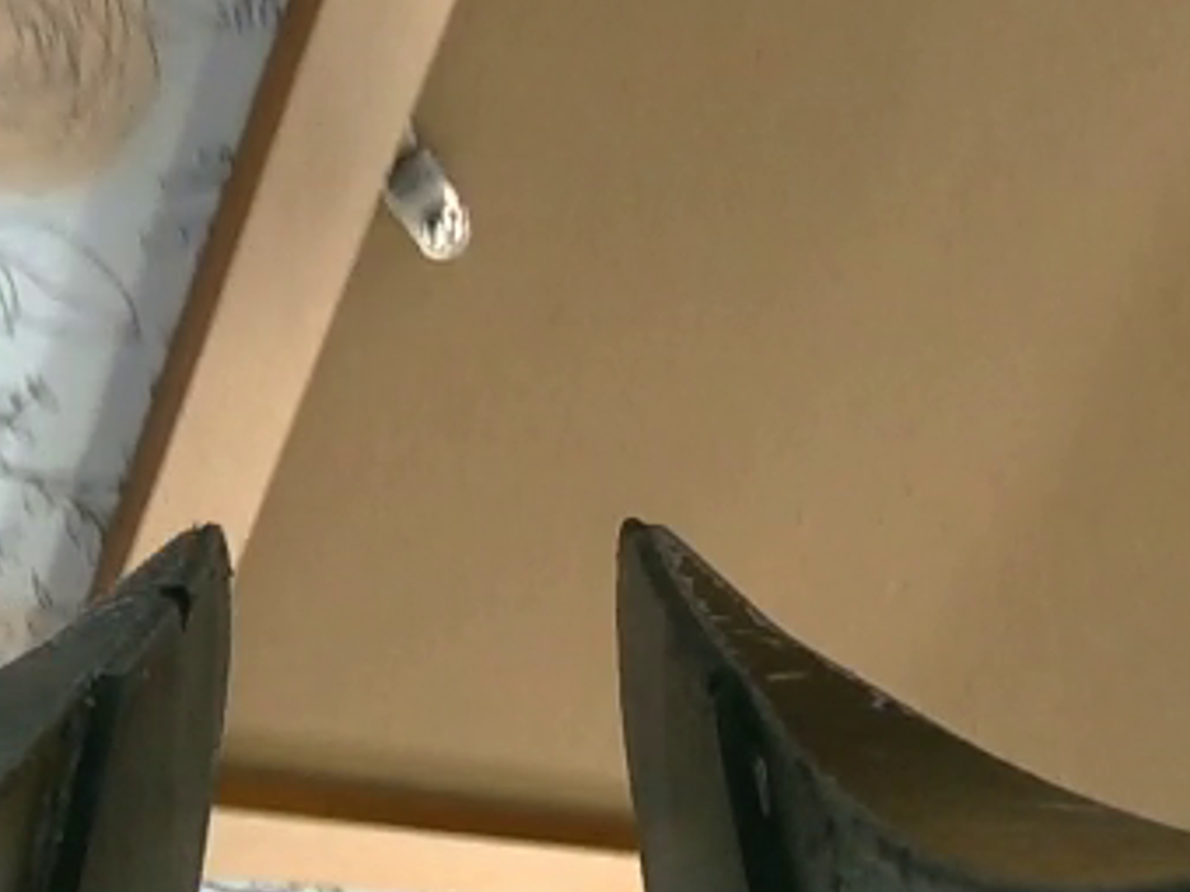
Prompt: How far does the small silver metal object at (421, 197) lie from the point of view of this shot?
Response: 18.7 cm.

